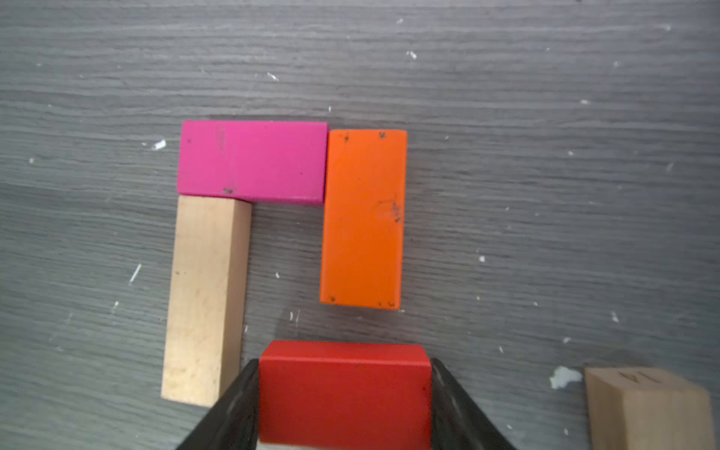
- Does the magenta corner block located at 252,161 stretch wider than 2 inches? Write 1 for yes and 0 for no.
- 0
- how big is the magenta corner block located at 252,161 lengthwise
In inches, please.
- 2.3 inches
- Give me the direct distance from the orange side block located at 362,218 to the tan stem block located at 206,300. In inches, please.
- 2.6 inches
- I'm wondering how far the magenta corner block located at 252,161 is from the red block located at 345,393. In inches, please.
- 3.2 inches
